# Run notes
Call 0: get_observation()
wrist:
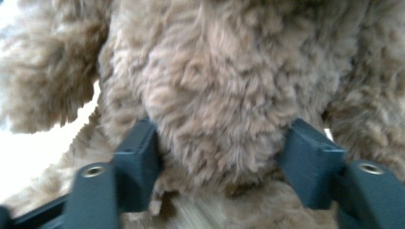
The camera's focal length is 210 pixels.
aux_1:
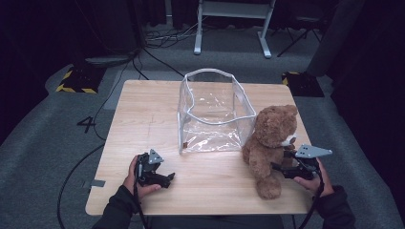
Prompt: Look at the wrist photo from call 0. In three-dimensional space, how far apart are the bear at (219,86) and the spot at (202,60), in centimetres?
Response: ~1.1 cm

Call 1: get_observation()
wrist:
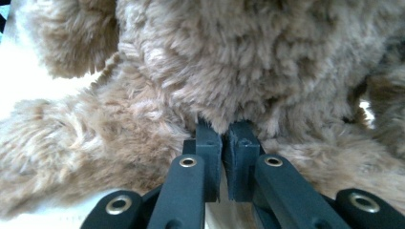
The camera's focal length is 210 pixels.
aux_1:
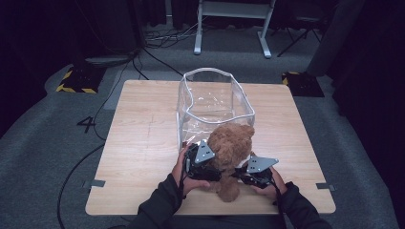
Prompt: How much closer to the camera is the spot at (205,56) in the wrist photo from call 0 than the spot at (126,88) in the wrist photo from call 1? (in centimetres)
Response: 3.1 cm

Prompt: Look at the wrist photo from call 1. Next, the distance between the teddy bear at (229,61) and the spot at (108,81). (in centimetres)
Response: ~7.5 cm

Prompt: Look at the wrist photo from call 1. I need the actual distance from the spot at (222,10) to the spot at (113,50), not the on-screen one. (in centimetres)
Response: ~7.7 cm

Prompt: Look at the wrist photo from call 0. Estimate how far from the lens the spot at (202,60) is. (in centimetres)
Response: ~7.6 cm

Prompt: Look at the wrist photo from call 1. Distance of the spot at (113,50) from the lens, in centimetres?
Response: ~12.2 cm

